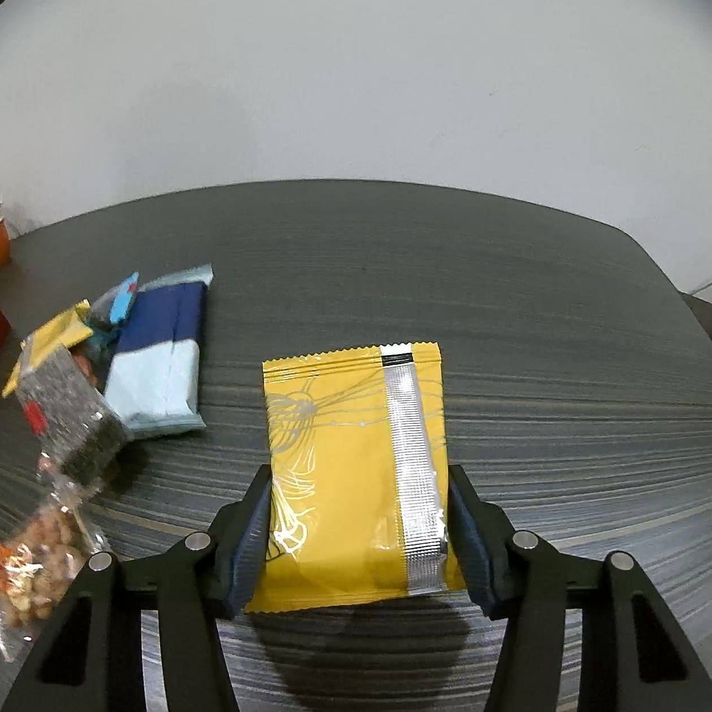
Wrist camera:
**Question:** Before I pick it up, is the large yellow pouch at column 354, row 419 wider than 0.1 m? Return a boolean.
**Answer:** false

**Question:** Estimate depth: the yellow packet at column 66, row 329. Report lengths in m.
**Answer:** 0.165 m

